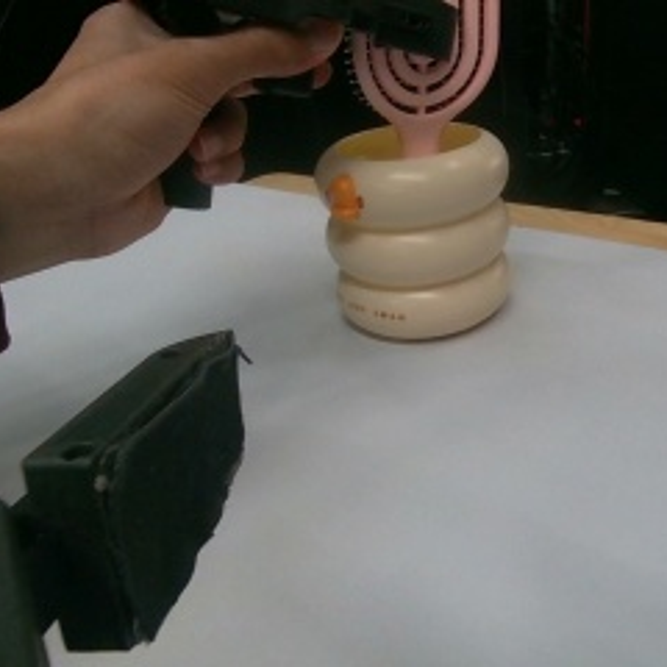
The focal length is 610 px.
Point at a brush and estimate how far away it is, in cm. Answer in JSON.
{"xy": [423, 70], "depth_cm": 28.9}
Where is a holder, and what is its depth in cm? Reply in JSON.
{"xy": [418, 237], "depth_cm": 29.9}
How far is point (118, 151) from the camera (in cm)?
21.3
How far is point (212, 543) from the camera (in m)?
0.23
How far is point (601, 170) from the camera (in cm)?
209.7
